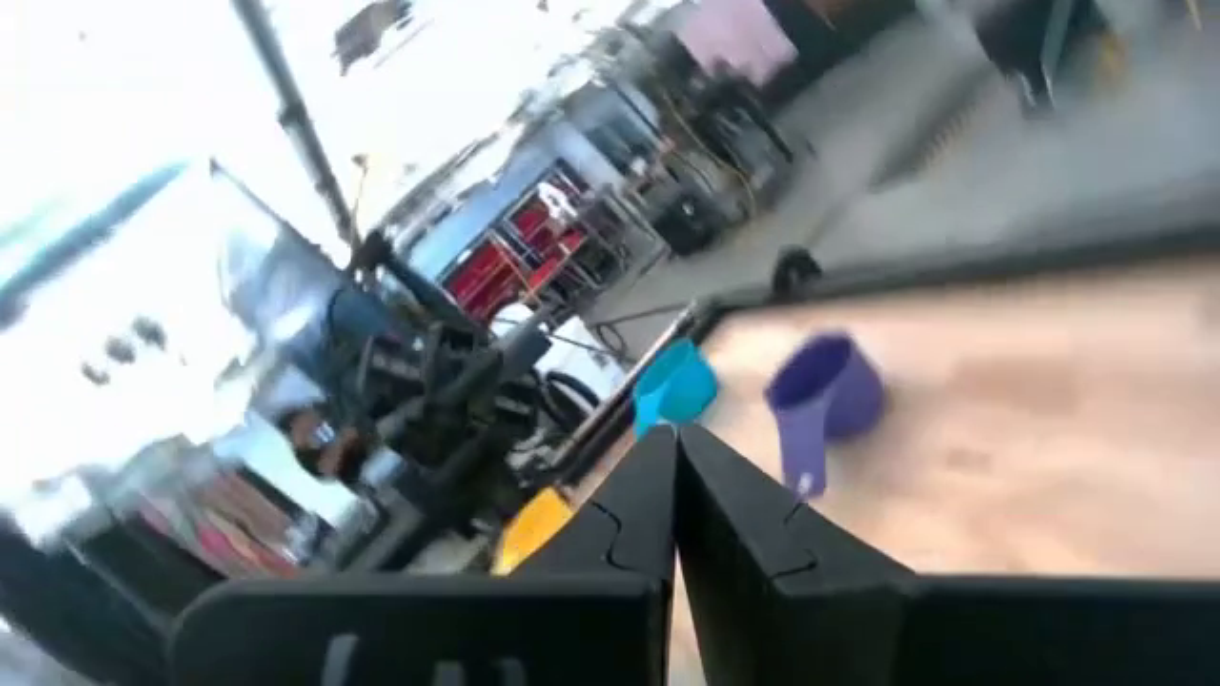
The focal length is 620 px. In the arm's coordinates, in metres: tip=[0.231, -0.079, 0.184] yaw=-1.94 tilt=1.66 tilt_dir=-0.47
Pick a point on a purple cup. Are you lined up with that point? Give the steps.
Purple cup: at (832, 401)
Spot straight below the gripper: below the image
Gap right in the image ~ 0.028 m
Gap up in the image ~ 0.280 m
Image right, in the arm's axes = (cos(yaw), sin(yaw)) = (cos(-1.94), sin(-1.94)) = (-0.361, -0.933)
Image up, in the arm's axes = (-sin(yaw), cos(yaw)) = (0.933, -0.361)
Move = gap right * image right + gap up * image up = 0.028 * (-0.361, -0.933) + 0.280 * (0.933, -0.361) = (0.251, -0.127) m
Target = tip + move = (0.231, -0.079) + (0.251, -0.127) = (0.482, -0.206) m
Length of the move = sqrt(0.251**2 + (-0.127)**2) = 0.281 m
Lined up (within 0.02 m)? 0.281 >= 0.02, so no
